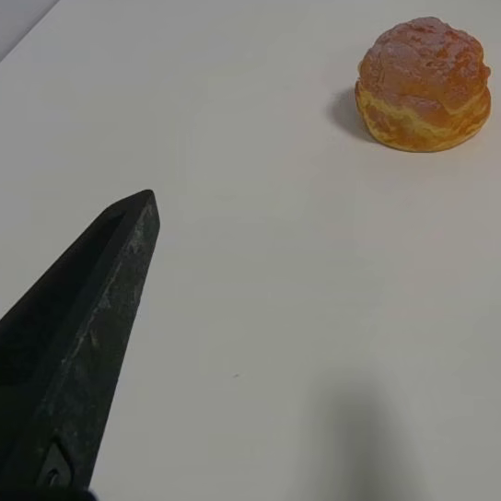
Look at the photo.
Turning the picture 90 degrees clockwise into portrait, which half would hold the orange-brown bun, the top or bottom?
bottom

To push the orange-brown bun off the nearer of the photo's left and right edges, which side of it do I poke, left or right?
left

